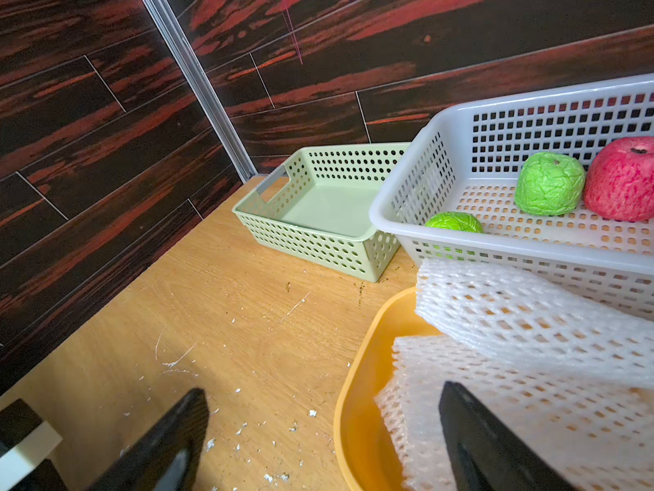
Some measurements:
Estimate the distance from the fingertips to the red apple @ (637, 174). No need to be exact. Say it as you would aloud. Thirty-six centimetres.
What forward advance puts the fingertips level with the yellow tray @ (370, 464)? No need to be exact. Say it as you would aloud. Five centimetres.
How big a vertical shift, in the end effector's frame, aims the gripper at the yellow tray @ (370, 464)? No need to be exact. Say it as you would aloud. Down fourteen centimetres.
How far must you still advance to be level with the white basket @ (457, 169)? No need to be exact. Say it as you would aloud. Thirty-seven centimetres.
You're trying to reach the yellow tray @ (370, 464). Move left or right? Right.
